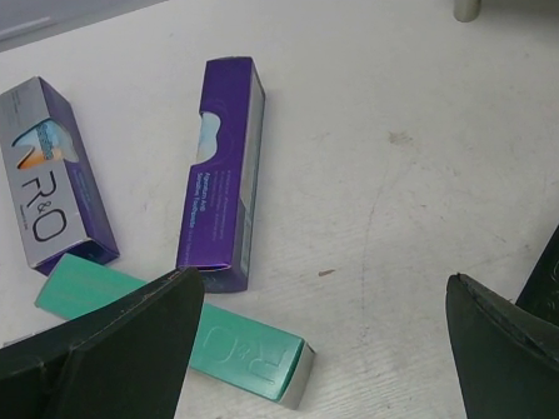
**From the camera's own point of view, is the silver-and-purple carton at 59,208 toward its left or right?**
left

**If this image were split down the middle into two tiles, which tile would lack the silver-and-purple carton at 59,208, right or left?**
right

